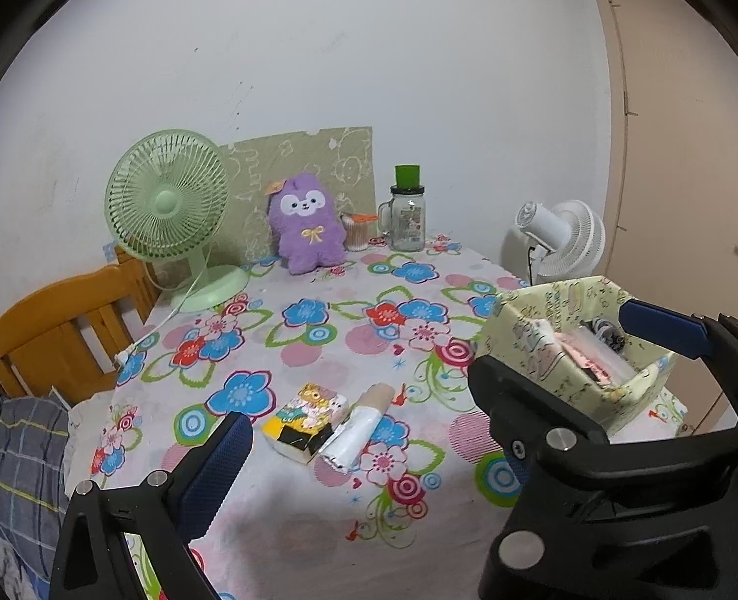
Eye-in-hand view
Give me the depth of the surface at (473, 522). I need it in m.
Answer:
0.175 m
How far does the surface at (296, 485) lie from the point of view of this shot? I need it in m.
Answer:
0.216 m
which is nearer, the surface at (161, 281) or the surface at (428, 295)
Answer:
the surface at (428, 295)
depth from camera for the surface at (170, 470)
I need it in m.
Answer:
0.217 m
